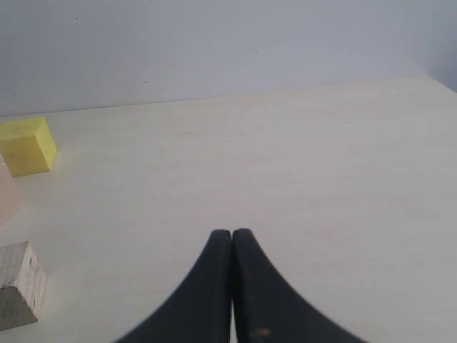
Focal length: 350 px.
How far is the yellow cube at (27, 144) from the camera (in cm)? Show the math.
Actual size ≈ 7.8 cm
Edge pixels: (24, 119), (31, 173)
Apparent size = √((31 − 24)² + (173 − 119)²) = 54 px
Distance from the camera = focal length × actual size / apparent size = 350 × 7.8 / 54 = 50.6 cm
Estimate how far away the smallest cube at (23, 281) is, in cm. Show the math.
Actual size ≈ 6.9 cm
Edge pixels: (23, 242), (23, 324)
Apparent size = 324 − 242 = 82 px
Distance from the camera = focal length × actual size / apparent size = 350 × 6.9 / 82 = 29.5 cm
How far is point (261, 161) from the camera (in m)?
0.487
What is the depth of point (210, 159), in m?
0.499
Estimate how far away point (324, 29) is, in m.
0.631
